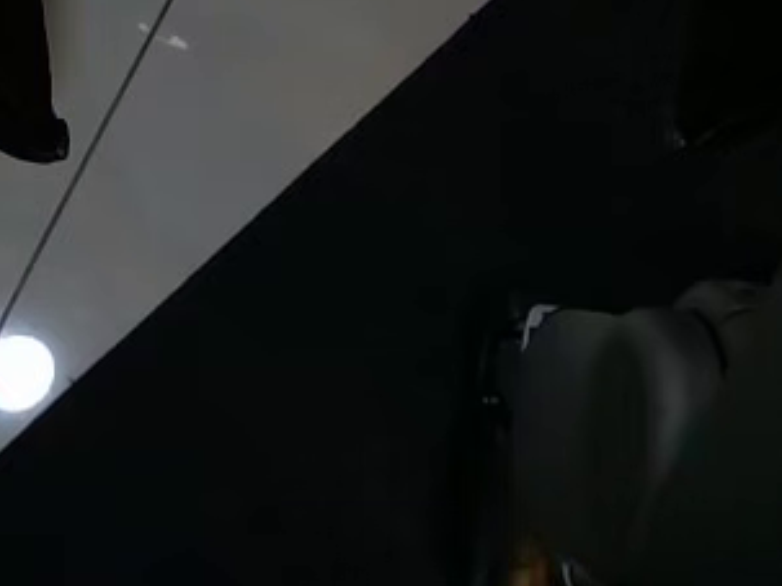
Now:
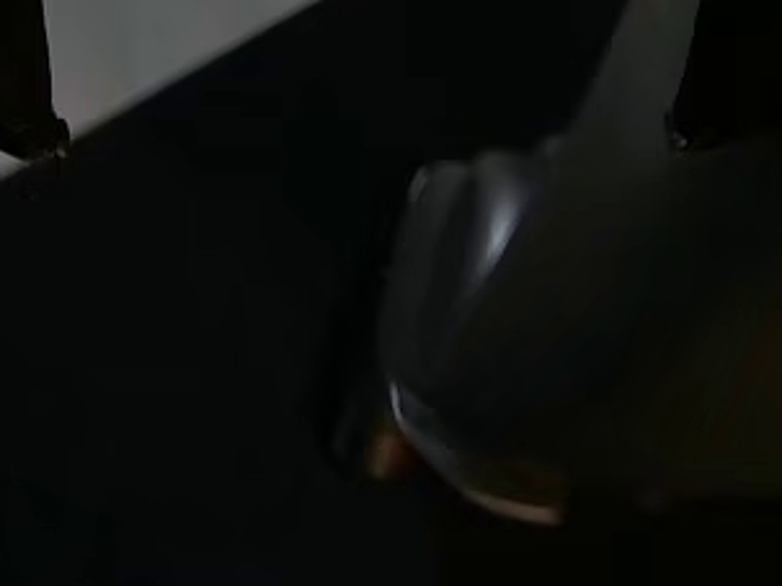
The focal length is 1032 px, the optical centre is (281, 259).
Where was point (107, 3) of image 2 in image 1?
[142, 183]
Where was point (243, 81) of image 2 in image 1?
[296, 231]
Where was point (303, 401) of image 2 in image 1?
[433, 551]
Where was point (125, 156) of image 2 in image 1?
[195, 335]
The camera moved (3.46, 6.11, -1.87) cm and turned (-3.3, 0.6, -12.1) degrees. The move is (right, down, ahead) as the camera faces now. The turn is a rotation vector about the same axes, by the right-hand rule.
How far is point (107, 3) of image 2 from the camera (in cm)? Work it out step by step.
In image 1: (142, 183)
Lens distortion: small
With the camera's turn undone = (142, 183) rotated by (3.3, -0.6, 12.1) degrees = (156, 94)
Parallax in y = 94 - 3 = 91 px
Pixels from centre = 94 - 259 = -165 px
Depth = (focal length * move down - pixels from centre * move ahead) / parallax = (1032 * 6.11 - (-165) * (-1.87)) / 91 = (6305.52 - 308.55) / 91 = 5996.97 / 91 = 65.9 cm
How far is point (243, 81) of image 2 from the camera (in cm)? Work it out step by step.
In image 1: (296, 231)
Lens distortion: small
With the camera's turn undone = (296, 231) rotated by (3.3, -0.6, 12.1) degrees = (297, 174)
Parallax in y = 174 - 81 = 93 px
Pixels from centre = 174 - 259 = -85 px
Depth = (focal length * move down - pixels from centre * move ahead) / parallax = (1032 * 6.11 - (-85) * (-1.87)) / 93 = (6305.52 - 158.95) / 93 = 6146.57 / 93 = 66.1 cm
